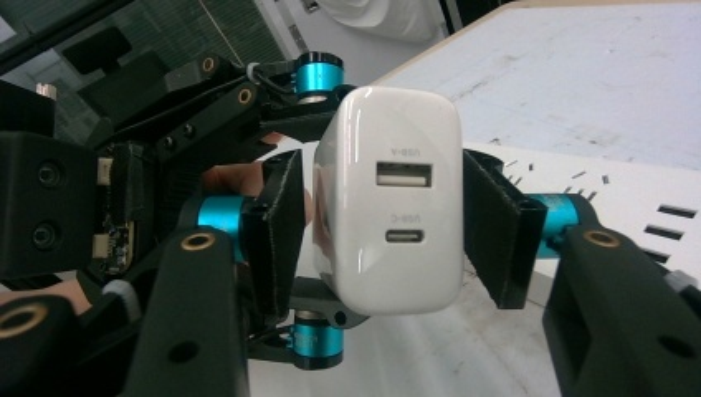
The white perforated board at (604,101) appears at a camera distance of 28.9 cm.
